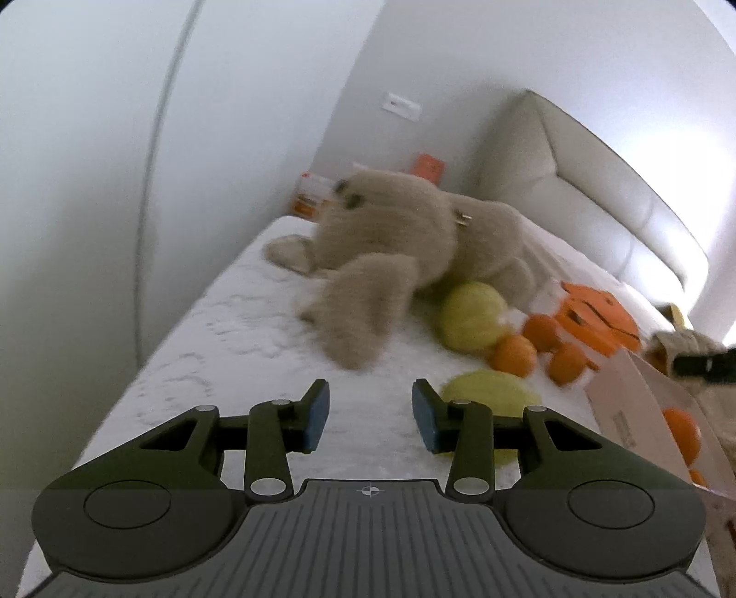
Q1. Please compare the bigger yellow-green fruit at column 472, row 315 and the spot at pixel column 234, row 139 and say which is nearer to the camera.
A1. the bigger yellow-green fruit at column 472, row 315

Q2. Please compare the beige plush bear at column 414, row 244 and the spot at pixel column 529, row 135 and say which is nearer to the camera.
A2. the beige plush bear at column 414, row 244

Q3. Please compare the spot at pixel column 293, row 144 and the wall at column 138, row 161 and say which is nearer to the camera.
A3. the wall at column 138, row 161

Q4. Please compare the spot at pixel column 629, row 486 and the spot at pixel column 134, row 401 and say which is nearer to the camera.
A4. the spot at pixel column 629, row 486

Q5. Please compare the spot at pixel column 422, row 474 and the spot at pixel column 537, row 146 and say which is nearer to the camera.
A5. the spot at pixel column 422, row 474

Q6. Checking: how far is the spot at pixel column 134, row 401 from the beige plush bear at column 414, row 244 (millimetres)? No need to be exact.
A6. approx. 204 millimetres

